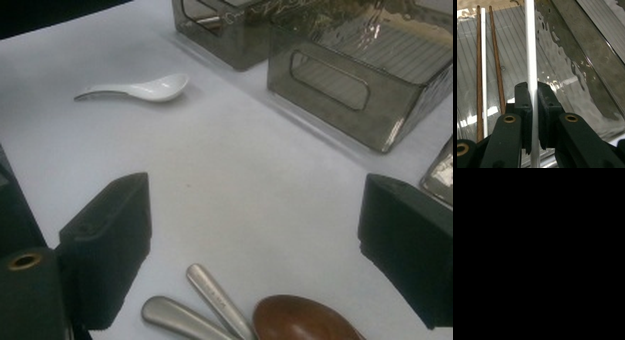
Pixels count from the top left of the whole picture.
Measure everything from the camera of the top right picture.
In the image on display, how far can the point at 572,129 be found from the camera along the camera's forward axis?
0.215 ft

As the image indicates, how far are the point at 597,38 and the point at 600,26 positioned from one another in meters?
0.13

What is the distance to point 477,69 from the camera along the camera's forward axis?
0.20 meters

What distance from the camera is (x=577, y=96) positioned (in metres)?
0.24

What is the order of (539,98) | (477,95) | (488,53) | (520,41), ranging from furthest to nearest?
1. (520,41)
2. (488,53)
3. (477,95)
4. (539,98)

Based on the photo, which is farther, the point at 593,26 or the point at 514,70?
the point at 514,70

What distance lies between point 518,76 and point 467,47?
0.289 feet

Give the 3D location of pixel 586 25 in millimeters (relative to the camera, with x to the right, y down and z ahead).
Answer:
(57, -75, 204)

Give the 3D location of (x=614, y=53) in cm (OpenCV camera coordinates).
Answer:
(8.2, -3.5, 18.7)

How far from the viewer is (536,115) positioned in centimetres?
9.3

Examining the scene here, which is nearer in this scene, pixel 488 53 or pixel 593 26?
pixel 593 26

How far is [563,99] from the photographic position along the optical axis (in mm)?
228

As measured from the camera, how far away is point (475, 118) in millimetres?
182

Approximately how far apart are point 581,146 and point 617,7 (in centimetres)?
35.7

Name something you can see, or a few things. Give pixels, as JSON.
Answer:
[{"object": "white chopstick", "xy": [530, 52]}]

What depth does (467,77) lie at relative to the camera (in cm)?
19.9

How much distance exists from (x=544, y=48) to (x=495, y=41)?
78mm

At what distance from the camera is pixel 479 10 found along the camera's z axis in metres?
0.24
